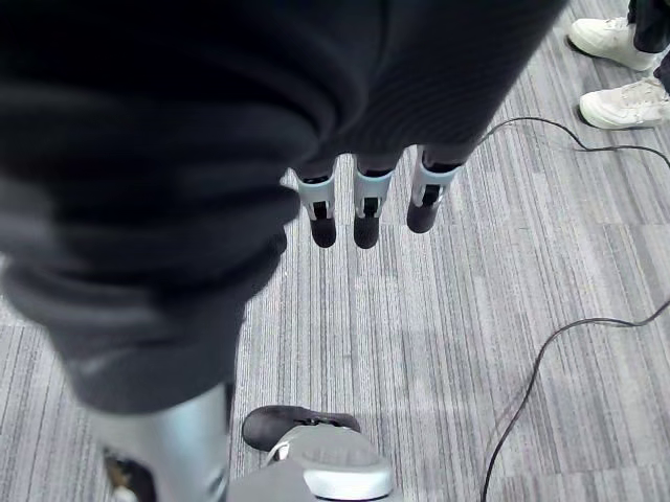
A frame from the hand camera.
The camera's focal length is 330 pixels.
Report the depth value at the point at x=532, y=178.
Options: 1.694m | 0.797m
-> 0.797m
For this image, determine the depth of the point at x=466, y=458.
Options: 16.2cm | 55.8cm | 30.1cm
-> 55.8cm
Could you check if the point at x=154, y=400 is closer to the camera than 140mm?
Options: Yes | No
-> Yes
